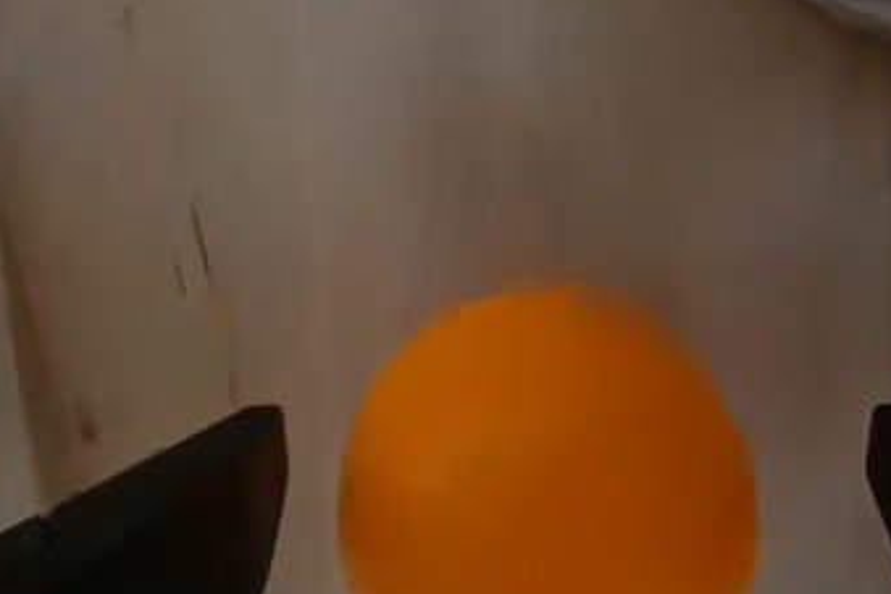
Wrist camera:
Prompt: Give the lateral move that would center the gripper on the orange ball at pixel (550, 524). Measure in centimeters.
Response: 0.5 cm left

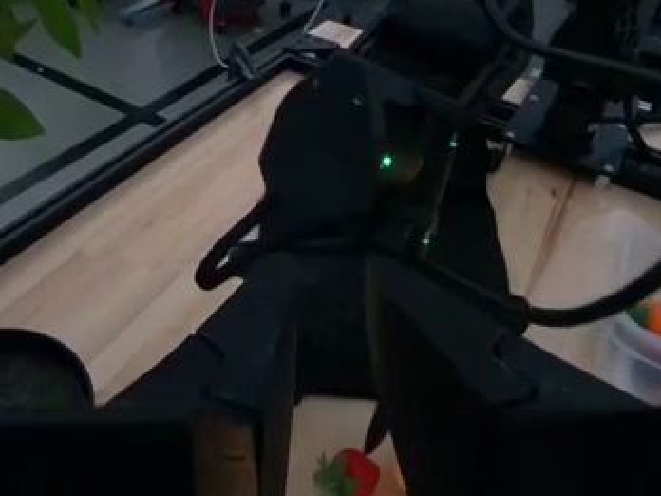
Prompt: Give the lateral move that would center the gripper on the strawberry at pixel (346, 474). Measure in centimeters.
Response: 3.4 cm right

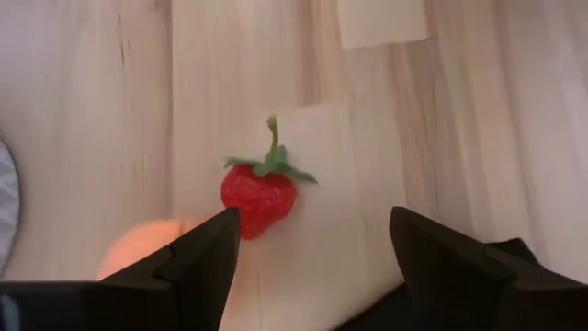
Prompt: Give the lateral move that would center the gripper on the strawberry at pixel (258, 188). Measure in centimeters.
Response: 2.5 cm left

